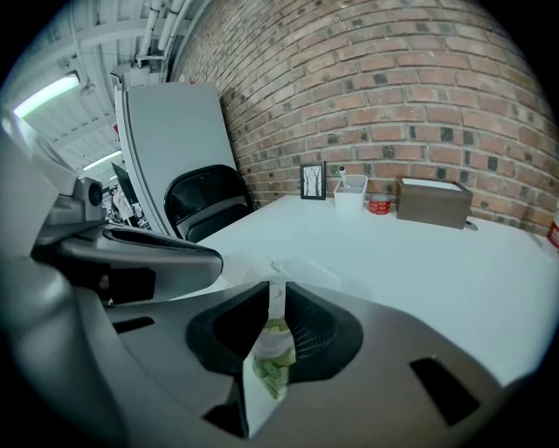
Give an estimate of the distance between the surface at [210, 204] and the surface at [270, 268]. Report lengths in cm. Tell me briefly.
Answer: Straight line: 52.5cm.
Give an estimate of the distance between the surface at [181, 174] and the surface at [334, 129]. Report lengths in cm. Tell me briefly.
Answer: Straight line: 68.3cm.
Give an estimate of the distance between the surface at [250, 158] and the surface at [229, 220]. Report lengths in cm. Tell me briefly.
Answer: Straight line: 38.7cm.
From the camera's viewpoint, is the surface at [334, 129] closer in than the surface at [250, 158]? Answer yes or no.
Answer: yes
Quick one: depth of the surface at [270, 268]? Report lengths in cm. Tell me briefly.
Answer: 25.2cm, roughly.
